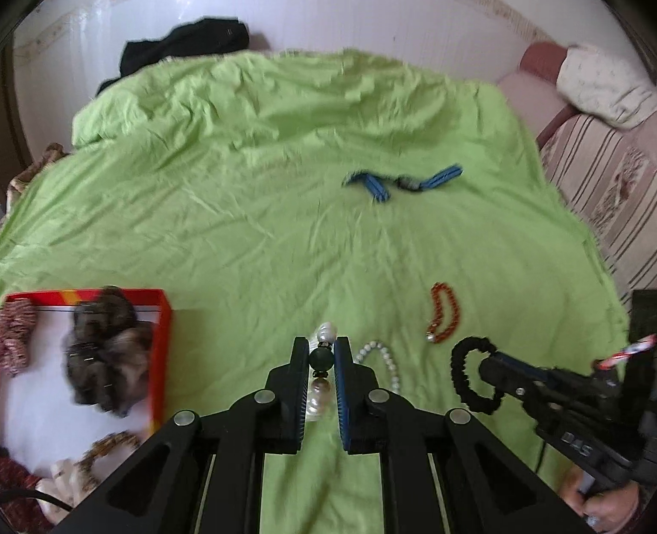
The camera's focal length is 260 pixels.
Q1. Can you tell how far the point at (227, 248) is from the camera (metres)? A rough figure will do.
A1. 0.27 meters.

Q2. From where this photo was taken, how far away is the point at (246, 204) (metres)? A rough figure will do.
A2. 0.32 meters.

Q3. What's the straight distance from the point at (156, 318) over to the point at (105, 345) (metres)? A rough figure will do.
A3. 0.06 meters.

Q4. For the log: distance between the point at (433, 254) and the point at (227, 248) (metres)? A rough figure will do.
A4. 0.24 meters.

